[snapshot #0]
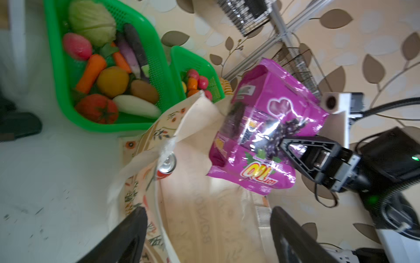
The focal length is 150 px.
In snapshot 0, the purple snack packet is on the right.
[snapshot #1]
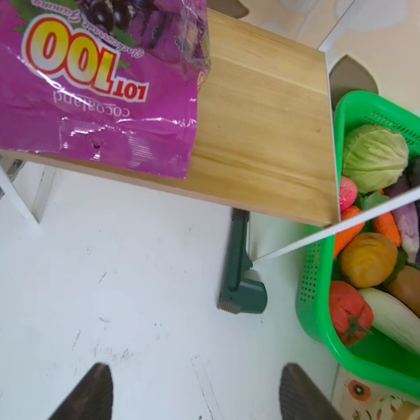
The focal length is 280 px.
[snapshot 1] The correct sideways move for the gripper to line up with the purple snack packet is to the left.
